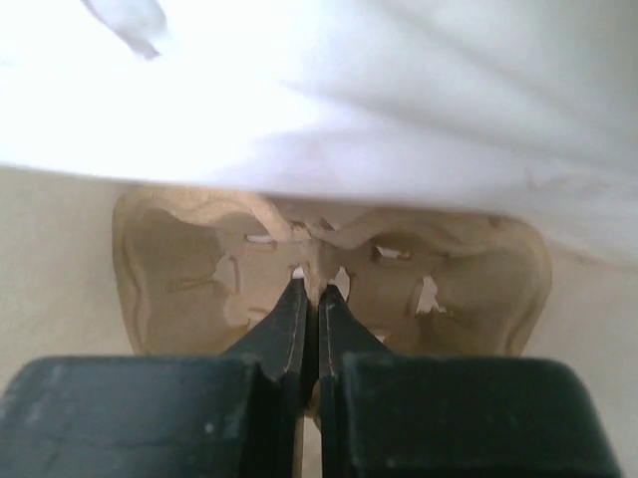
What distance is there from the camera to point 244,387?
1.44 inches

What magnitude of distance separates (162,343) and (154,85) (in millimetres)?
162

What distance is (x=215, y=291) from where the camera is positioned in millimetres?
214

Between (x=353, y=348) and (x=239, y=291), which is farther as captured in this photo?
(x=239, y=291)

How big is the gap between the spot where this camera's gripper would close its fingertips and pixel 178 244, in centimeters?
8.4

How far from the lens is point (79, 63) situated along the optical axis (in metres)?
0.25

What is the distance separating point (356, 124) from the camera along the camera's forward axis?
0.23 metres

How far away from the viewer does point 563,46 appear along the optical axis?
21.9 cm

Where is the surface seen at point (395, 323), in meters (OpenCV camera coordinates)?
(0.041, 0.047, 0.216)

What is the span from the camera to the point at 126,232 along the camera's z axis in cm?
18.1

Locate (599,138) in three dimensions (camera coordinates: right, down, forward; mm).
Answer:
(168, -60, 232)

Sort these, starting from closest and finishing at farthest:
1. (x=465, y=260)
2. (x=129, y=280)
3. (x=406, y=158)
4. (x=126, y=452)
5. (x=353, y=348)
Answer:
(x=126, y=452) → (x=353, y=348) → (x=129, y=280) → (x=465, y=260) → (x=406, y=158)

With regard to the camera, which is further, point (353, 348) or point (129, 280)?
point (129, 280)

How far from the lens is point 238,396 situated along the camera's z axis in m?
0.04

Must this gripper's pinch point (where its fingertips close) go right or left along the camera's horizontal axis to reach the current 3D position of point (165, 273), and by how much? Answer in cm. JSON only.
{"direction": "left", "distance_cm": 7.4}

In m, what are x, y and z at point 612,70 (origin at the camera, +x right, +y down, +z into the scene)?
(0.169, -0.097, 0.223)

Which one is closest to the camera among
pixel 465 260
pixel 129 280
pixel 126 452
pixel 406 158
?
pixel 126 452

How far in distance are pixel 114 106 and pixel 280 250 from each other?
0.499 feet

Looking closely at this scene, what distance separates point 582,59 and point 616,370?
0.20m

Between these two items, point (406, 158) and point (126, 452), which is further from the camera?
point (406, 158)

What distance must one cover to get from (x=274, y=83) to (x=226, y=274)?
0.12 m

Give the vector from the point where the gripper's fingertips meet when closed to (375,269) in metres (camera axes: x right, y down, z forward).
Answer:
(0.032, -0.001, 0.061)

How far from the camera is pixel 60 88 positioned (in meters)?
0.25

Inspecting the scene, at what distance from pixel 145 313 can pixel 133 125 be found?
0.429ft

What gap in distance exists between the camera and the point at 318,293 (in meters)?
0.12

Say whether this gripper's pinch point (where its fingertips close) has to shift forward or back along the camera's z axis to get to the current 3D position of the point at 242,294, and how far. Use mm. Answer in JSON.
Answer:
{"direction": "forward", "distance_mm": 70}

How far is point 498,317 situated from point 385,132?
122 mm
